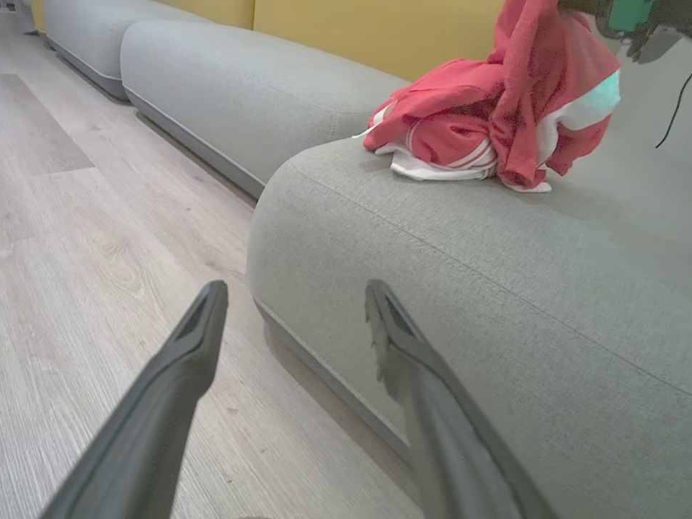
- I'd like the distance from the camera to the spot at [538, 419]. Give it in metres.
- About 0.329 m.
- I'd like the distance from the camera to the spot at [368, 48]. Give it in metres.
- About 1.242 m.
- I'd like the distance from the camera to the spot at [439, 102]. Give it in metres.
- About 0.389 m.
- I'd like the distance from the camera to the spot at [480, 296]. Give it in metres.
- About 0.346 m.
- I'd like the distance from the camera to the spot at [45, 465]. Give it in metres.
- About 0.400 m.
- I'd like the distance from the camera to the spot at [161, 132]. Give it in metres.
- About 1.280 m.
